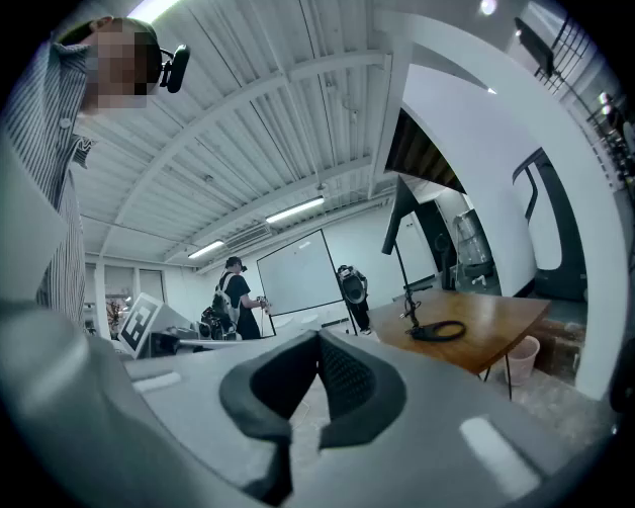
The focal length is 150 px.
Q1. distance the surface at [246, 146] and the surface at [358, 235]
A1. approx. 320 centimeters

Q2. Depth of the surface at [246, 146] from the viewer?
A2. approx. 166 centimeters

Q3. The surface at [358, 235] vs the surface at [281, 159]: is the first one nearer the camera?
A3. no

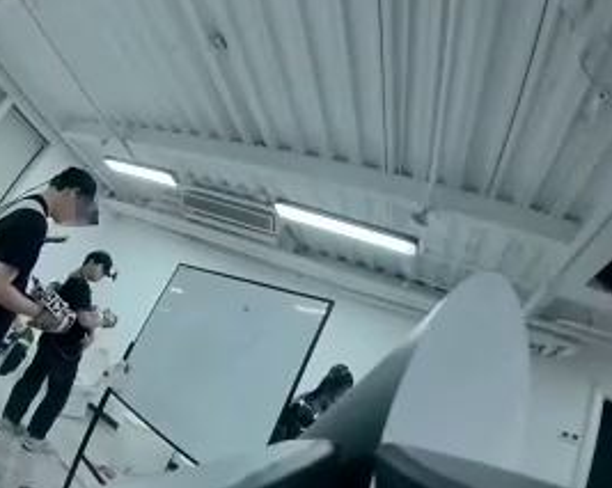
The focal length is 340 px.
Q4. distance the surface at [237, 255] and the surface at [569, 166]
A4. approx. 374 centimeters

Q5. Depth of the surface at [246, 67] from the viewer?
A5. approx. 227 centimeters

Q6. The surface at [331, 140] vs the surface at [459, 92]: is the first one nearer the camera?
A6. no

